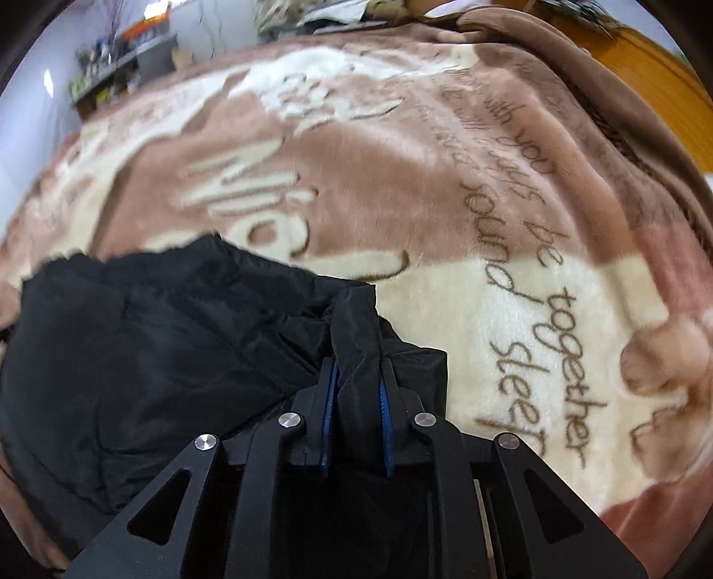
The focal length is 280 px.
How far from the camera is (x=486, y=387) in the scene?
164 mm

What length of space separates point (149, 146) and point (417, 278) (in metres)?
0.50

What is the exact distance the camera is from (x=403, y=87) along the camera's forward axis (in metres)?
0.35

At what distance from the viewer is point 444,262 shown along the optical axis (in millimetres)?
205

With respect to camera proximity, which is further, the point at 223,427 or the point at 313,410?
the point at 223,427

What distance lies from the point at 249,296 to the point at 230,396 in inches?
2.50

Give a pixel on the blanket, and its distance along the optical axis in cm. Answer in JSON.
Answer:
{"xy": [445, 177], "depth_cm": 22.6}

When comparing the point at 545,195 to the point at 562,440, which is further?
the point at 545,195

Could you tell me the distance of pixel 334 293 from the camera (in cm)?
15.6

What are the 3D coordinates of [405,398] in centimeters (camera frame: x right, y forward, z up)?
(1.8, 9.2, -3.5)

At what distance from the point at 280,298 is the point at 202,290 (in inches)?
2.37

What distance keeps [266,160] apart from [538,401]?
1.184 feet

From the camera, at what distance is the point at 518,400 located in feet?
0.52

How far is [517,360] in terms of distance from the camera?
172mm

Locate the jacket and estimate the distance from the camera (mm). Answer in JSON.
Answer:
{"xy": [156, 334], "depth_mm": 154}

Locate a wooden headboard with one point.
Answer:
[659,89]

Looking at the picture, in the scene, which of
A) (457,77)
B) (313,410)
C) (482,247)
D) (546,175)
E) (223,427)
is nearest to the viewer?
(313,410)

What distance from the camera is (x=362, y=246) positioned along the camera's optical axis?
222 mm

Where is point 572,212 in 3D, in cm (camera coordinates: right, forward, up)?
(22.8, 20.9, 9.0)

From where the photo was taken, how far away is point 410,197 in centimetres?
22.9
